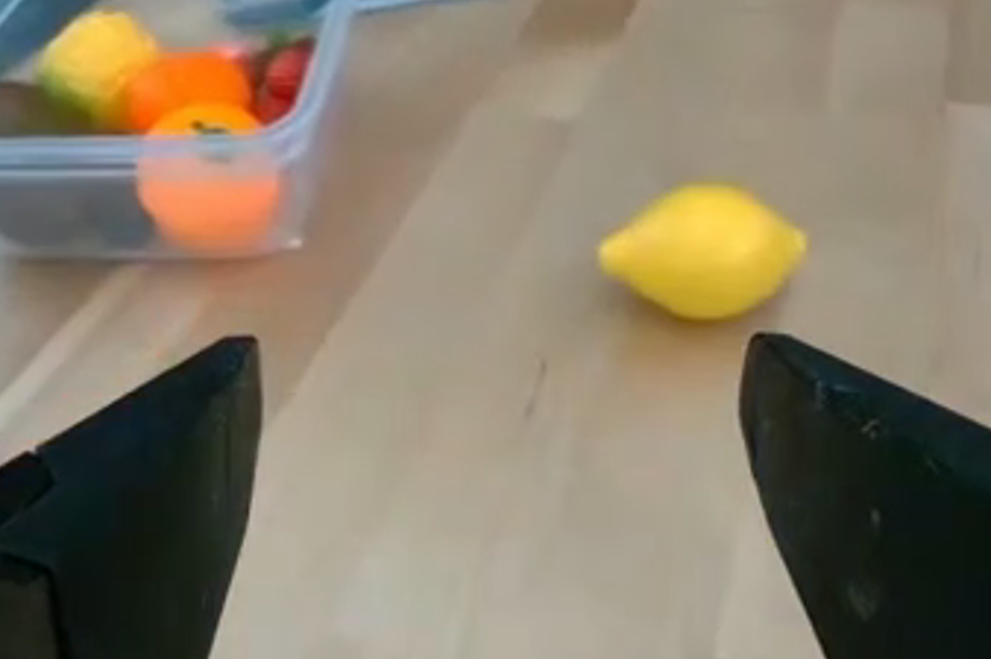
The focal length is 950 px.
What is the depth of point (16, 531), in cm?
6.5
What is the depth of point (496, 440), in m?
0.283
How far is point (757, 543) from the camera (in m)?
0.251
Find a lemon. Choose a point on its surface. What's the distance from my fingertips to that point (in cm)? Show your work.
Where the fingertips would meet: at (487, 393), depth: about 11.0 cm
Lemon: at (705, 256), depth: about 29.1 cm
Ahead = object depth - fingertip depth = 29.1 - 11.0 = 18.1 cm
Right of the fingertips: about 8.4 cm
Down from the fingertips: about -1.0 cm
Distance = sqrt(ahead^2 + right^2 + down^2) = sqrt(18.1^2 + 8.4^2 + (-1.0)^2) = 20.0 cm
